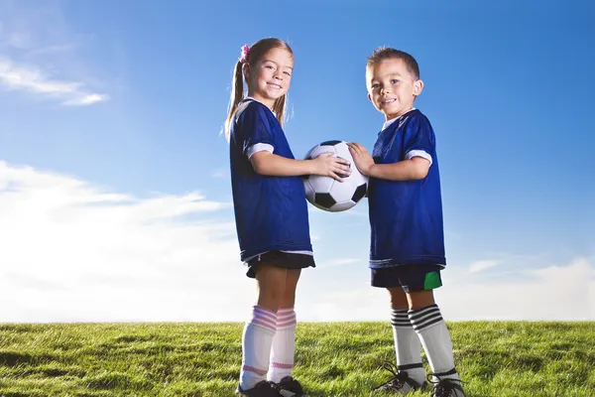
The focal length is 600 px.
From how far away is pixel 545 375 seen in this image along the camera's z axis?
616 cm

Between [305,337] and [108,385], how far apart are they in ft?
8.61

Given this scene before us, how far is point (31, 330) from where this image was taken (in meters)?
8.26

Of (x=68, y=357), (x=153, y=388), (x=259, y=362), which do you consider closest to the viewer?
(x=259, y=362)

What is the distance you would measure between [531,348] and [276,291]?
4.35 m

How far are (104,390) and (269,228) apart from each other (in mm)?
2419

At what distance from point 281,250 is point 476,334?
15.4 ft

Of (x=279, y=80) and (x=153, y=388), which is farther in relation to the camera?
(x=153, y=388)

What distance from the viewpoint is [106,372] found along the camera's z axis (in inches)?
232

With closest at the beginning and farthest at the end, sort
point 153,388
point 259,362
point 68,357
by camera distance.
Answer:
point 259,362
point 153,388
point 68,357

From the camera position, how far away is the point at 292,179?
14.4ft

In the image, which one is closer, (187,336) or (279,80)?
(279,80)

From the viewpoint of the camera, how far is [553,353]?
7.09 meters

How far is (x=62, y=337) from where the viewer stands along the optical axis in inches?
295

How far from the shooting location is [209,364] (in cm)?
639

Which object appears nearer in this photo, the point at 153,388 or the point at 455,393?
the point at 455,393

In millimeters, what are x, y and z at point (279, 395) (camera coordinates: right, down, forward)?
(-131, 1409, 4324)

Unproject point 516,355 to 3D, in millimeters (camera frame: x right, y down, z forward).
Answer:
(2506, 1801, 6926)

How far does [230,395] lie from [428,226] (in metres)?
2.10

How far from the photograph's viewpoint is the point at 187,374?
19.7ft

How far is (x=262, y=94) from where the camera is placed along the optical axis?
182 inches

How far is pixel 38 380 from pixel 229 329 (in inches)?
116

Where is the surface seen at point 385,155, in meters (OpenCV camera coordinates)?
(0.68, -0.33, 4.68)
